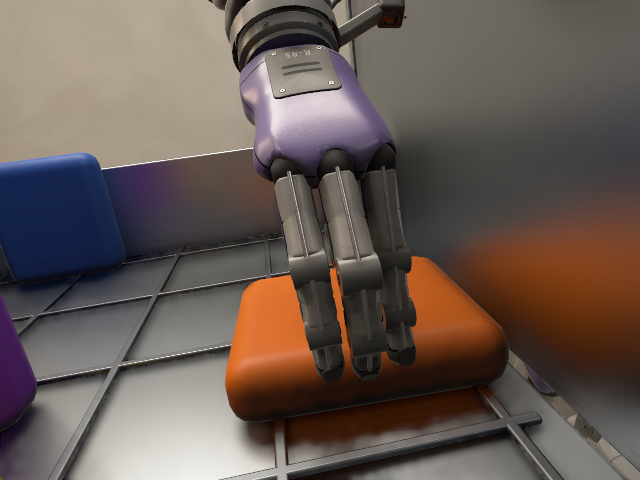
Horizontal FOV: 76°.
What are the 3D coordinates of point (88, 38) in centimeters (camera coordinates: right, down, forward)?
(-124.0, -107.9, 219.1)

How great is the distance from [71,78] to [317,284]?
2.632 m

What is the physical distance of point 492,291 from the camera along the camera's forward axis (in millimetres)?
336

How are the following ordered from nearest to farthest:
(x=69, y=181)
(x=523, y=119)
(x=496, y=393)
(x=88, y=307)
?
(x=523, y=119) → (x=496, y=393) → (x=88, y=307) → (x=69, y=181)

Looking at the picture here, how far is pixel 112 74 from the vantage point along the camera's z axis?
2257mm

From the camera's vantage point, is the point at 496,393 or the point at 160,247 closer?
the point at 496,393

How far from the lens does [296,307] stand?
336 millimetres

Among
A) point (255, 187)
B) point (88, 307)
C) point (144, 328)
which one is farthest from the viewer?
point (255, 187)

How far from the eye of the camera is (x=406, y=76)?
1.463ft

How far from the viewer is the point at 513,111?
0.884 ft

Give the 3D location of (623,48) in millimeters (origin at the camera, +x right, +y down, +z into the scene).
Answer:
(136, -86, 183)

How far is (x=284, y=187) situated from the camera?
0.175 m

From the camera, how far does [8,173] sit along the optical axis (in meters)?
0.556

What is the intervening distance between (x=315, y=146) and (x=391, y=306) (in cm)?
7.8

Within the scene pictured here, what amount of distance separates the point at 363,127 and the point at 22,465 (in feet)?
1.022

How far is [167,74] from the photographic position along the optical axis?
7.533 ft

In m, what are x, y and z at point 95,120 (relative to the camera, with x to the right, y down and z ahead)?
(-1.269, -0.676, 2.313)

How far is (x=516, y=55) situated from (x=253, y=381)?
266mm

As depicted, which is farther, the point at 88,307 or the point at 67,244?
the point at 67,244

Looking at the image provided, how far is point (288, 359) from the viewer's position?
27.0 centimetres

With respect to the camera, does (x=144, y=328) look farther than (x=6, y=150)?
No

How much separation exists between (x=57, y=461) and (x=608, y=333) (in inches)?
13.74

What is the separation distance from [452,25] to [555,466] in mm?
316
